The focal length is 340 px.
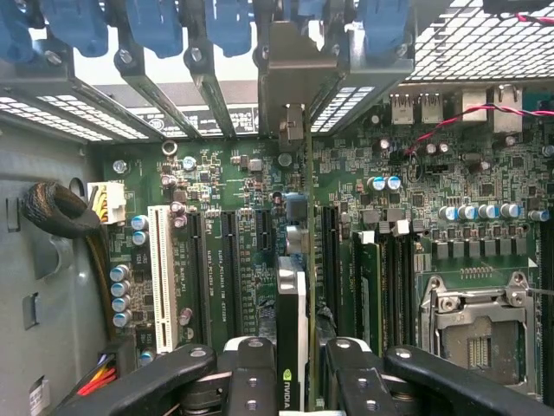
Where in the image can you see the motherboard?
(215,181)

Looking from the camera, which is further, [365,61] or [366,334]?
[366,334]

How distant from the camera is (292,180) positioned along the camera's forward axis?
21.1cm

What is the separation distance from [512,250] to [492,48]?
136 mm

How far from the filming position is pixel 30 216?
0.465 feet

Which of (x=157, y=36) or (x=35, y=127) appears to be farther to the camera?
(x=35, y=127)

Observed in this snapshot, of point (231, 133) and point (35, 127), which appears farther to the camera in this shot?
point (231, 133)

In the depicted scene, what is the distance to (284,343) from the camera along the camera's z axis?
0.426 ft

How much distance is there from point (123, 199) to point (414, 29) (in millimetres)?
172

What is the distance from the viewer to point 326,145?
0.693 feet

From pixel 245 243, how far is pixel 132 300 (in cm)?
7.7

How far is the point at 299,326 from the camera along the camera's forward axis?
13.0cm

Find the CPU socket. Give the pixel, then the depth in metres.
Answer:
(476, 333), 0.217 metres

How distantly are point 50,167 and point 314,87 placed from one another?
13.5 centimetres

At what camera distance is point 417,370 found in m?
0.091

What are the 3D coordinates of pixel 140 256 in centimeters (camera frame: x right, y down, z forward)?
(-8.2, 2.7, 20.6)

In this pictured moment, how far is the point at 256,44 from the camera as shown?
0.322ft

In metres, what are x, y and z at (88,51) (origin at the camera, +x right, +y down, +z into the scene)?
(-0.052, -0.044, 0.093)

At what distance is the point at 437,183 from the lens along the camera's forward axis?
21.5cm

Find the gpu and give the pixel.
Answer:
(293, 300)
